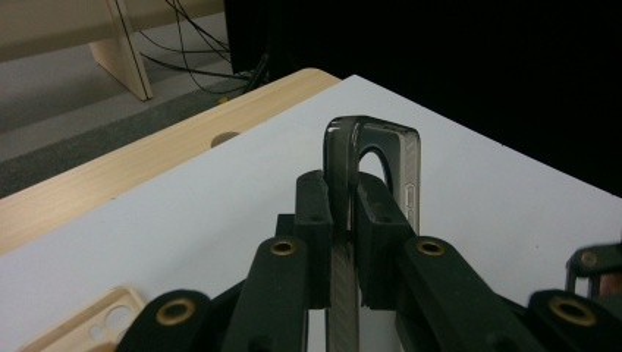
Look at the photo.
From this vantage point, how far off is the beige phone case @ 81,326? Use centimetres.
23.1cm
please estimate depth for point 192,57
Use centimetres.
196.4cm
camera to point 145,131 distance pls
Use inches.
57.2in
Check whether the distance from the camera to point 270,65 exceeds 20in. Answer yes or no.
yes
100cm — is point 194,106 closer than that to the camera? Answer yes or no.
no
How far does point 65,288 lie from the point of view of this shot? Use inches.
9.9in
